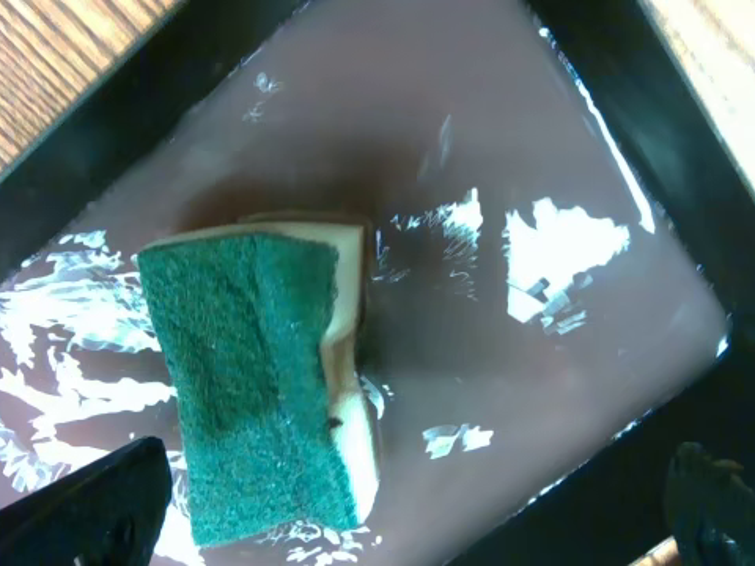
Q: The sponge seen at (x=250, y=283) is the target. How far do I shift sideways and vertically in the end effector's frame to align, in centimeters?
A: In the tool frame, pointing the fingers straight at the sponge seen at (x=250, y=283) calls for a shift of 3.8 cm to the left and 2.1 cm up.
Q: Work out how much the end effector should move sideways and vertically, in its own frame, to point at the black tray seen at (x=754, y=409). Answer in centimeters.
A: Shift 10.6 cm to the right and 3.3 cm down.
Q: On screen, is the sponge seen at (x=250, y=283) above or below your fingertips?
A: The sponge seen at (x=250, y=283) appears above the fingertips in the image.
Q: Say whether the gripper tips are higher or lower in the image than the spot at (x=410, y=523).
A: The gripper tips are higher in the image.
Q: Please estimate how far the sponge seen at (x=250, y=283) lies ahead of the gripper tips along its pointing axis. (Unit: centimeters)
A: Around 3.4 cm to go.
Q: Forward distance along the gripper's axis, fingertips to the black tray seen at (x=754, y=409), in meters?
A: It's 0.055 m.
